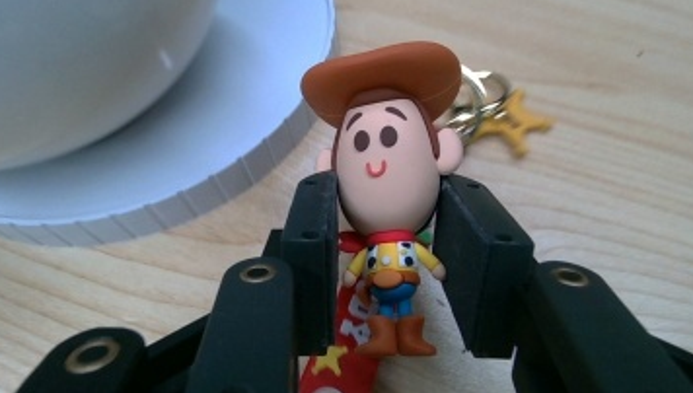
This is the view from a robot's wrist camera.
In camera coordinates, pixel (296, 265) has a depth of 3.0 inches.
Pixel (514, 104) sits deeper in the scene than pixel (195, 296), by 1.0 inches.
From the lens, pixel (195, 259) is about 5.2 inches away.
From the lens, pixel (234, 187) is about 5.5 inches away.
